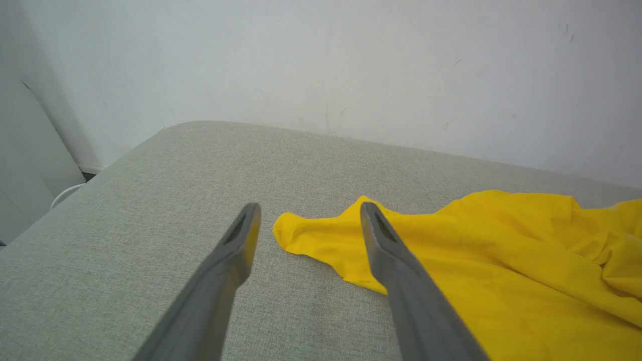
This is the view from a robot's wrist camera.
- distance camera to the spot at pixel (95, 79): 61 cm
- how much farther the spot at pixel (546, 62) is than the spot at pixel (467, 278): 23 cm
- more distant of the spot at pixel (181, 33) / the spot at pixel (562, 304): the spot at pixel (181, 33)
